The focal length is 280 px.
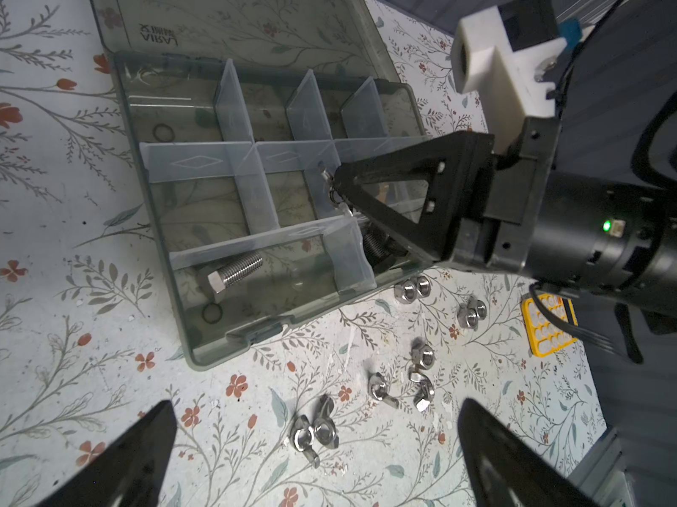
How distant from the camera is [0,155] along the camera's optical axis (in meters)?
0.164

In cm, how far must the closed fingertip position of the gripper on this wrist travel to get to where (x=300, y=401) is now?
17.1

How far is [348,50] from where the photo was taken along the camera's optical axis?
365 mm

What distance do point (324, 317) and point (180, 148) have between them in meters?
0.180

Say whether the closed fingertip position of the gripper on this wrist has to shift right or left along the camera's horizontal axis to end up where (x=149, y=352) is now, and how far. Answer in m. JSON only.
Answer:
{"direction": "left", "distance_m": 0.125}

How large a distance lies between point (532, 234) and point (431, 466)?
11.58 inches

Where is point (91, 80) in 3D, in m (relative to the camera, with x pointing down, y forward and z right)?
(-0.123, 0.200, -0.186)

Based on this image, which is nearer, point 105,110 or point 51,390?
point 51,390

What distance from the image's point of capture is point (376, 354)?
0.304 meters

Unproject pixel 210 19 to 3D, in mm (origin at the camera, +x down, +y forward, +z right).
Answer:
(-210, 264, -123)

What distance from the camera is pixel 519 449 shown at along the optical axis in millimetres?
75

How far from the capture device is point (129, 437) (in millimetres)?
71

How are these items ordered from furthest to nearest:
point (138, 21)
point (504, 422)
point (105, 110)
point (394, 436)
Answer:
point (504, 422) > point (394, 436) > point (138, 21) > point (105, 110)

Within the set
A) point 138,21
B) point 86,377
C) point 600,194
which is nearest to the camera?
point 600,194

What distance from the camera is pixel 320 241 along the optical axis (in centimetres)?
28.8

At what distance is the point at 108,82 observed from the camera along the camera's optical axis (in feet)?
0.677

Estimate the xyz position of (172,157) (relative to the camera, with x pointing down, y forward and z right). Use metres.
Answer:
(-0.061, 0.185, -0.113)

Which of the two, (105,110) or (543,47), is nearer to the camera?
(543,47)

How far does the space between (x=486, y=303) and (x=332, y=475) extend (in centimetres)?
30.8

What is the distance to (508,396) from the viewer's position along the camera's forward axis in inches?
16.49

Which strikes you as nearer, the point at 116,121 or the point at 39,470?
the point at 39,470

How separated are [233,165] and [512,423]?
1.540 ft

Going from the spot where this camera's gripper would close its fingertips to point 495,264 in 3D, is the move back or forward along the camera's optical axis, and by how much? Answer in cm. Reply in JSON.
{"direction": "forward", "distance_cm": 3.8}

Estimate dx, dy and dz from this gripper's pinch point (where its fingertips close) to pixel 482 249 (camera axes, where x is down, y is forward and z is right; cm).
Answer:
(-5.3, 4.5, 7.5)

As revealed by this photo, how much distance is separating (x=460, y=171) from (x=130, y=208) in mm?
223

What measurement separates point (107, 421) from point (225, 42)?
0.310 m

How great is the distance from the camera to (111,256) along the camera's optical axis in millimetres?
188
